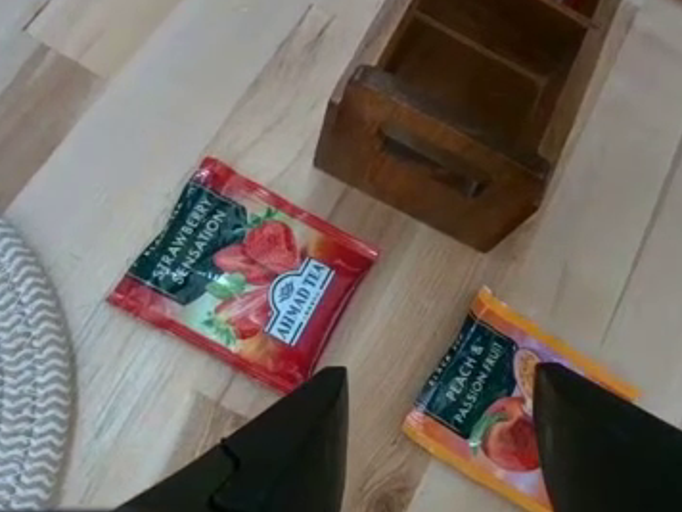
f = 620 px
Range to the spot at pixel (x=250, y=227) in centimetres? Roughly is fine. Number only.
23
Range to the spot at pixel (x=497, y=234) in centimetres? Roughly is fine. Number only.
23
Range to the spot at pixel (x=631, y=474) in centimetres? Roughly is fine. Number only.
7
Range to the spot at pixel (x=370, y=466) in centimetres? Roughly is fine. Number only.
22
Range to the spot at pixel (x=69, y=323) in centimetres? Roughly is fine. Number only.
22
Range to the spot at pixel (x=520, y=254) in centimetres? Roughly is fine. Number only.
25
How far back from the lens is the spot at pixel (x=566, y=204) in centimetres? Roughly is fine. Number only.
26
